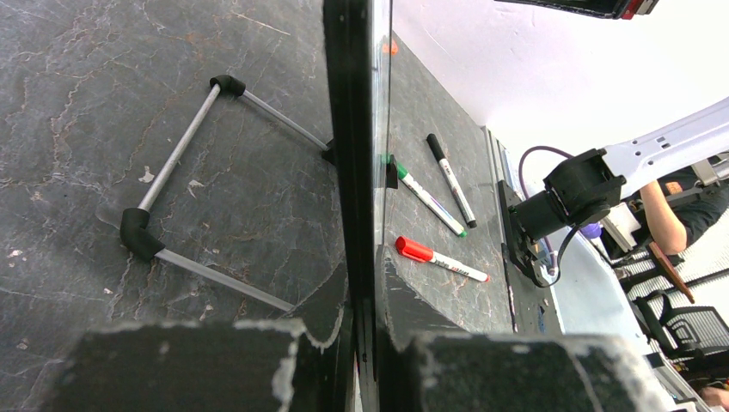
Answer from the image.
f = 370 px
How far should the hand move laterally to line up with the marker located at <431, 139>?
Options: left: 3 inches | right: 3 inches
right: 3 inches
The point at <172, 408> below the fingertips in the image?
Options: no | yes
yes
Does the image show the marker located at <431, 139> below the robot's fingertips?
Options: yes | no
no
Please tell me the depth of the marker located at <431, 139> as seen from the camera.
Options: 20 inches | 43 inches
20 inches
